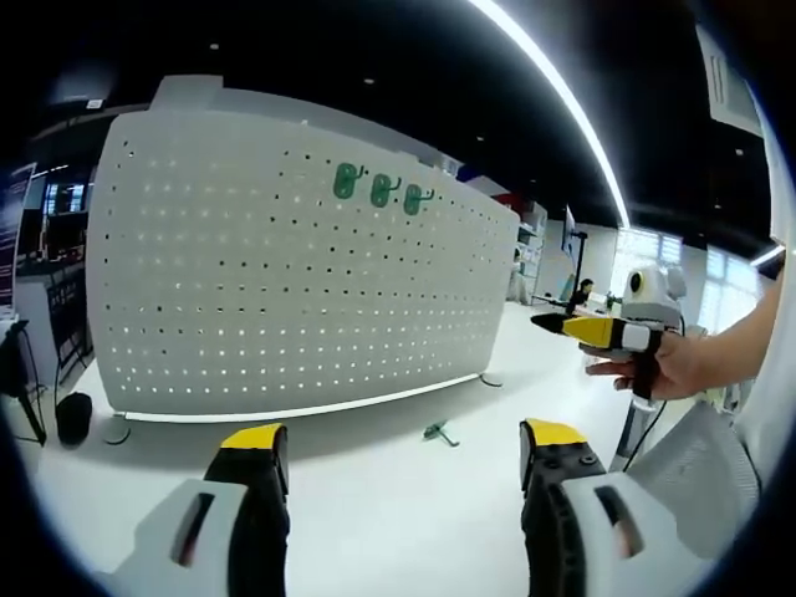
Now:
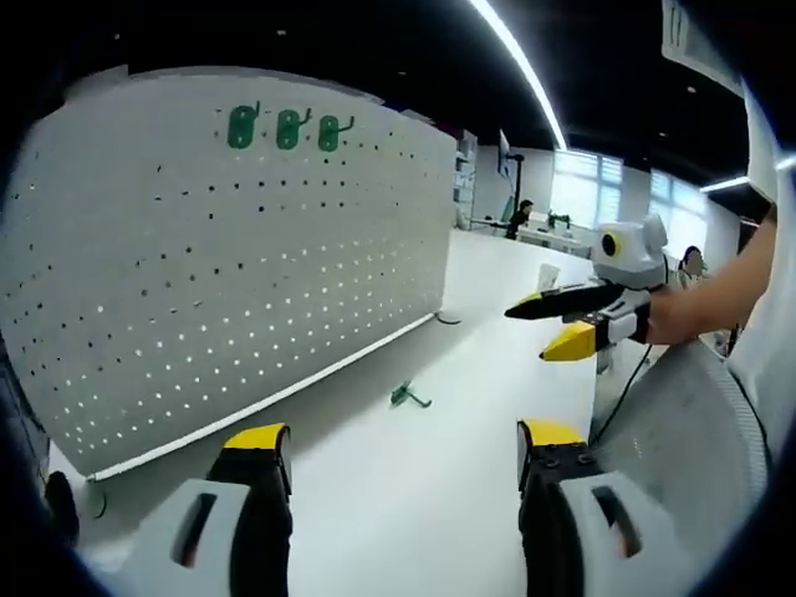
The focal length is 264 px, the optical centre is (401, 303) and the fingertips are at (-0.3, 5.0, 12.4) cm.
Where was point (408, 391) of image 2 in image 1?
[441, 431]
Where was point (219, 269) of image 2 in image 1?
[289, 288]
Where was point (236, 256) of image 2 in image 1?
[308, 283]
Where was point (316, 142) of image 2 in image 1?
[402, 205]
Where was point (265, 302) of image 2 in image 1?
[321, 327]
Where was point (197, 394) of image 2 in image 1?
[238, 384]
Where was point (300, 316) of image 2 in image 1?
[347, 347]
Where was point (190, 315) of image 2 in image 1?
[253, 317]
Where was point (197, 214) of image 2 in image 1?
[280, 238]
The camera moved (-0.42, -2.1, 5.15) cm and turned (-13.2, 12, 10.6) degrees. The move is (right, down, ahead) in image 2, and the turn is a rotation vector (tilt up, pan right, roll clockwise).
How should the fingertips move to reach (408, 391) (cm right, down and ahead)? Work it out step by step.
Match in image 1: (441, 431)
Lens distortion: too large to triangulate
Estimated depth ~ 32.8 cm
Right of the camera ~ 1.0 cm
Down from the camera ~ 11.3 cm
Offset = (right, down, depth) - fingertips = (1.0, 11.3, 32.8) - (-0.3, 5.0, 12.4) = (1.3, 6.3, 20.4) cm
Between the fingers? no
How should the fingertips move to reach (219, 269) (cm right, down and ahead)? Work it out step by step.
Match in image 1: (289, 288)
Lens distortion: too large to triangulate
Estimated depth ~ 20.3 cm
Right of the camera ~ -17.0 cm
Down from the camera ~ -3.2 cm
Offset = (right, down, depth) - fingertips = (-17.0, -3.2, 20.3) - (-0.3, 5.0, 12.4) = (-16.7, -8.2, 7.9) cm
Between the fingers? no
